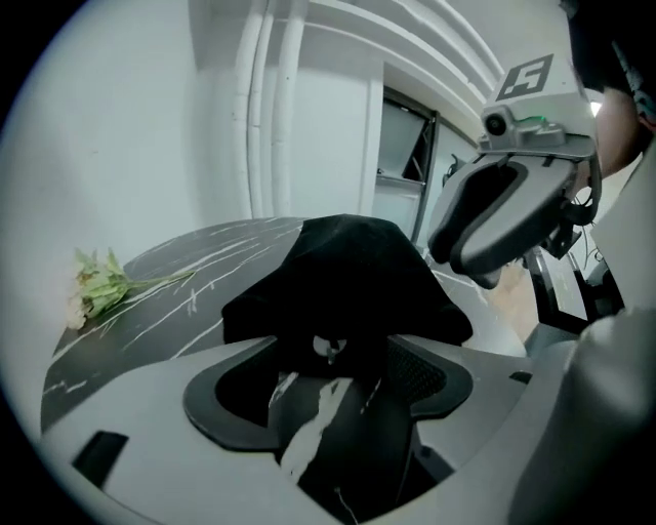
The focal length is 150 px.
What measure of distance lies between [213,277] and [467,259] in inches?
11.73

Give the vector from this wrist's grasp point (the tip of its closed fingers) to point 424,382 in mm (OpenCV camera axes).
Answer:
(30, -5, -64)

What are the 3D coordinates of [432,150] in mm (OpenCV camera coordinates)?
(1018, -1119, 1181)

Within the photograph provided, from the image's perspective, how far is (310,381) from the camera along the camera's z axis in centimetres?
11.2

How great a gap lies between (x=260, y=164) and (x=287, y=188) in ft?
0.52

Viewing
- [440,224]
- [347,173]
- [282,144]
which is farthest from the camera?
[347,173]

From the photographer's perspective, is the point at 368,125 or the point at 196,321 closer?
the point at 196,321

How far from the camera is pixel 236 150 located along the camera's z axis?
0.49 metres

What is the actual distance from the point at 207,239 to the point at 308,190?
0.63 metres

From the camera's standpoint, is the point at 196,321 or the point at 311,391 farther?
the point at 196,321

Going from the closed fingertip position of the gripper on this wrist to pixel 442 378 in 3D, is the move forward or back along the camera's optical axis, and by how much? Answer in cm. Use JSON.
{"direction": "back", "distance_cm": 7.1}

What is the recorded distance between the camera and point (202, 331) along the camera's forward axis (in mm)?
132

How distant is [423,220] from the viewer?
1.49m

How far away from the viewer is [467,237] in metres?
0.07

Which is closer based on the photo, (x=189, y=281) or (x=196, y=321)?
(x=196, y=321)

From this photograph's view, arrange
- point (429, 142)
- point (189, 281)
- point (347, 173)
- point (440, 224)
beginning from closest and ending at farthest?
point (440, 224), point (189, 281), point (347, 173), point (429, 142)

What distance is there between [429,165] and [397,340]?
1.83 meters

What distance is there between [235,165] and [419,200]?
164.5cm

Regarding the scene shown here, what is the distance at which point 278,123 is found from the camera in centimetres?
49.6

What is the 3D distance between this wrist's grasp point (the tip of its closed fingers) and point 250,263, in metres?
0.22

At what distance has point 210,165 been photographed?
0.55 metres

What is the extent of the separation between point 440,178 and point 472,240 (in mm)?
1833

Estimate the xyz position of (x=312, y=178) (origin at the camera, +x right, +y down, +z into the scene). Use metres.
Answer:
(-0.101, -0.470, 0.810)

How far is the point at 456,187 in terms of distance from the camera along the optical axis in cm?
9.9

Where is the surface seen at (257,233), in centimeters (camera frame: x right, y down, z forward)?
(-19.3, -7.7, 38.8)

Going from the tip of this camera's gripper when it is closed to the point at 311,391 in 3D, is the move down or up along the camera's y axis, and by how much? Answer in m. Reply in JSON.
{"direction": "down", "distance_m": 0.048}

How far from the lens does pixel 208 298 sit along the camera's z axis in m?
0.17
